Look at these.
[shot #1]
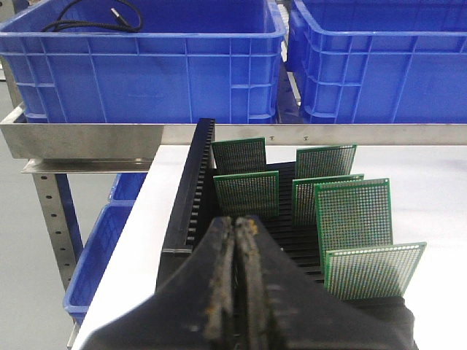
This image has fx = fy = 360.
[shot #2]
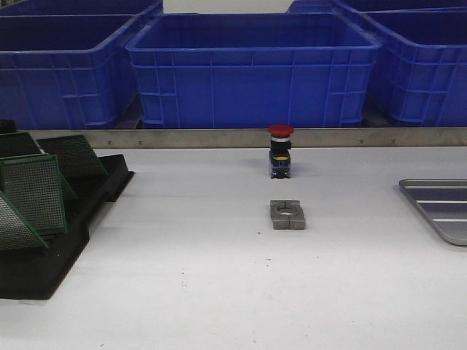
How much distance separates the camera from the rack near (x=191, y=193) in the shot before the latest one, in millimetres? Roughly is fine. I'd say 294 millimetres.
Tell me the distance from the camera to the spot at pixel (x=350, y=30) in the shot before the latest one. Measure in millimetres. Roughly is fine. It's 801 millimetres away.
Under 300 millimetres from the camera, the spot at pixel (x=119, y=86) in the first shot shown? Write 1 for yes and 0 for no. 0
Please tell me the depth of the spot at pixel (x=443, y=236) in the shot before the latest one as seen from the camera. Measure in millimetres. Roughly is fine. The depth is 392 millimetres.
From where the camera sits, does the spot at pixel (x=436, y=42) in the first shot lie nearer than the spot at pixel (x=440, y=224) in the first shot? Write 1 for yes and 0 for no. 0
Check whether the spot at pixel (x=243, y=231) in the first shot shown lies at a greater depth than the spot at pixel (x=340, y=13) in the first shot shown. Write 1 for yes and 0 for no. 0
